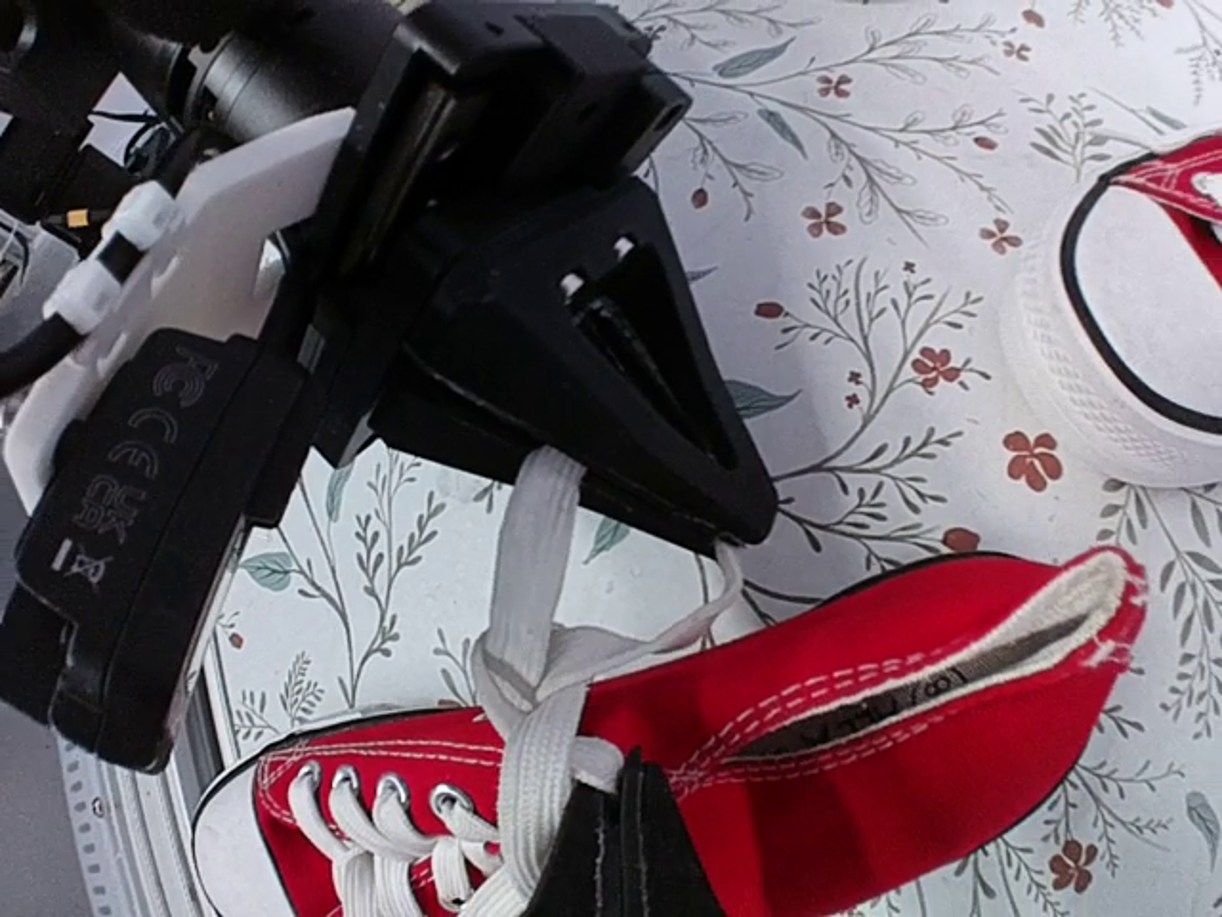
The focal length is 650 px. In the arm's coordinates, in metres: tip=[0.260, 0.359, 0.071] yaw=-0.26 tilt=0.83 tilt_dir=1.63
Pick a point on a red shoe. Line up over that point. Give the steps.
Red shoe: at (842, 749)
Where the gripper would land: (622, 787)
Error right in the picture ≈ 0.034 m
Error up in the picture ≈ 0.002 m
Picture right, in the arm's axes = (cos(yaw), sin(yaw)) = (cos(-0.26), sin(-0.26)) = (0.966, -0.257)
Picture up, in the arm's axes = (-sin(yaw), cos(yaw)) = (0.257, 0.966)
Move = error right × picture right + error up × picture up = 0.034 × (0.966, -0.257) + 0.002 × (0.257, 0.966) = (0.033, -0.007) m
New position = tip + move = (0.260, 0.359) + (0.033, -0.007) = (0.293, 0.352) m
Distance to move = √(0.033² + (-0.007)²) = 0.034 m
Already lined up (within 0.02 m)? 0.034 ≥ 0.02, so no
